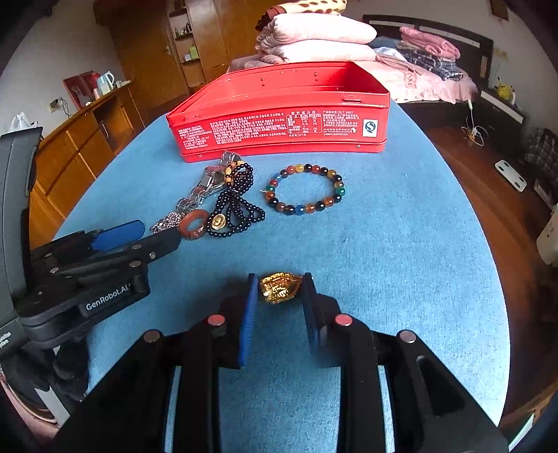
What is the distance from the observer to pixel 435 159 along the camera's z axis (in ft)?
0.63

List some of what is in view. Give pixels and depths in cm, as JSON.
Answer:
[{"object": "bed", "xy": [429, 80], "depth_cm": 87.8}]

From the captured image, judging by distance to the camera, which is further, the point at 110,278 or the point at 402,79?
the point at 402,79

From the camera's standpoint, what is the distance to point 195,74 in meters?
2.56

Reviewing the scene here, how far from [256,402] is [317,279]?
8.3 cm

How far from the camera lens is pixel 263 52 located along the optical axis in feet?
3.39

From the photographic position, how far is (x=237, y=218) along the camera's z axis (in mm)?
162

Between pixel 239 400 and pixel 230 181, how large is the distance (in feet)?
0.54

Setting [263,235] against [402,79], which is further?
[402,79]

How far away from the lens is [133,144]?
36.5 centimetres

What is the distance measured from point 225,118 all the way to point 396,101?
1184 mm

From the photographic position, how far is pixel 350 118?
180 mm

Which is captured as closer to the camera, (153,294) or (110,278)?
(110,278)

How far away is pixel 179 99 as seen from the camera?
281.2 centimetres

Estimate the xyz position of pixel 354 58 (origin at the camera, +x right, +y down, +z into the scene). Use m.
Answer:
(0.438, -1.004, 0.907)

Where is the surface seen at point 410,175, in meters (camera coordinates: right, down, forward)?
(0.128, -0.053, 0.178)

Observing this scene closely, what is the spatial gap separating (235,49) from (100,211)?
342.2 centimetres

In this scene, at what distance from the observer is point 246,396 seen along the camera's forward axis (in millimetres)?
90
